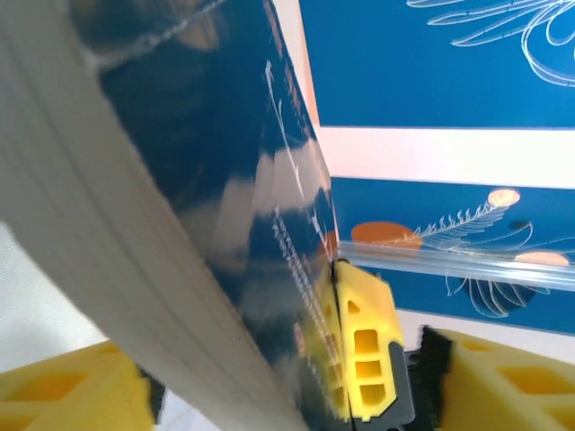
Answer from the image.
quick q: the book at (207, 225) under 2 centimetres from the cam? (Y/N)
N
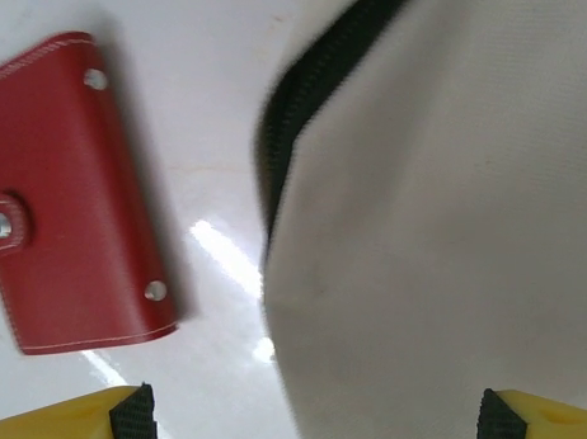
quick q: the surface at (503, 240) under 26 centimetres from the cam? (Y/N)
Y
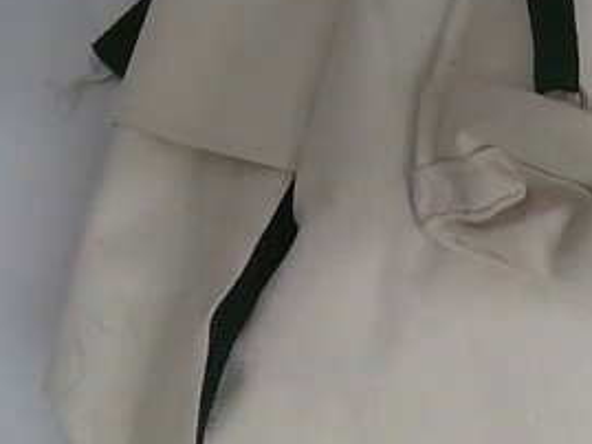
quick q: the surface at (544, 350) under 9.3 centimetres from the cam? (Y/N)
N
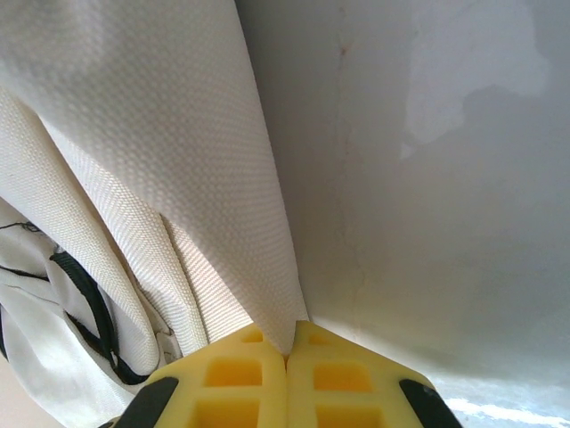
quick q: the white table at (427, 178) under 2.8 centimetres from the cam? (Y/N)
N
